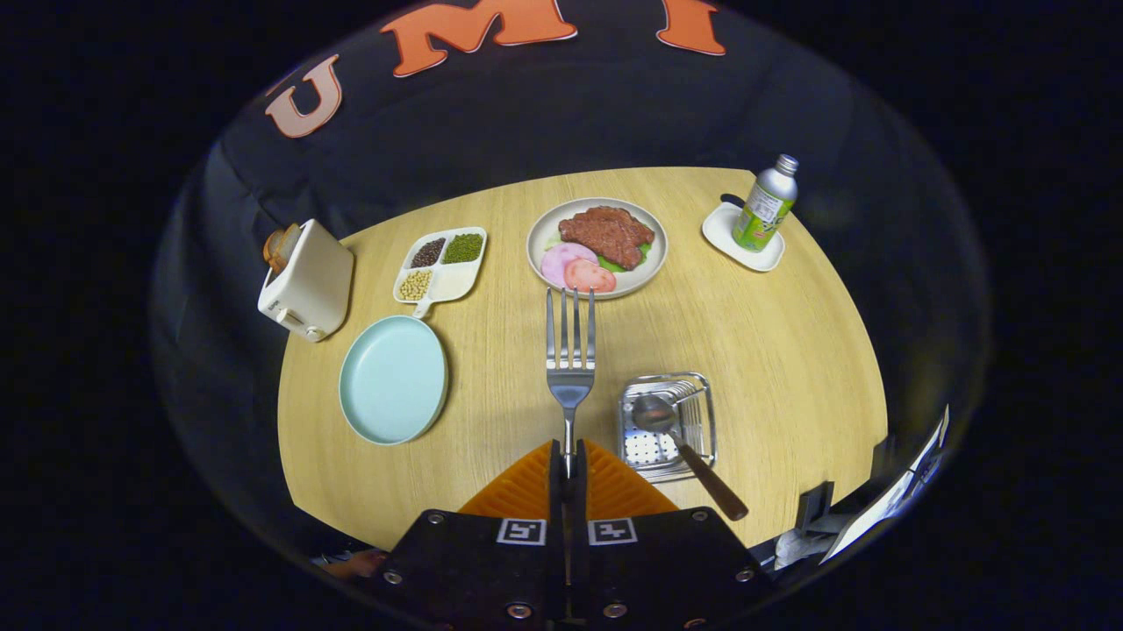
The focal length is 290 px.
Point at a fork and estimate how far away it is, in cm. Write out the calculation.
Location: (567, 373)
Edge pixels: (547, 383), (592, 383)
Size in pixels = 592 - 547 = 45 px
True size ≈ 2.5 cm
Depth = focal length * true size / size in pixels = 290 * 2.5 / 45 = 16.1 cm
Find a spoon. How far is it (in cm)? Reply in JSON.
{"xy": [653, 413], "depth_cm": 26.2}
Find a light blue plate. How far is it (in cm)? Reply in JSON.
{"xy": [396, 366], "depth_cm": 36.1}
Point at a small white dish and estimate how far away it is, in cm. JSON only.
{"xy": [761, 261], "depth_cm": 37.6}
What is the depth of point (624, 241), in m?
0.38
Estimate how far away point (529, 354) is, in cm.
35.4
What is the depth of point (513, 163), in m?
0.56
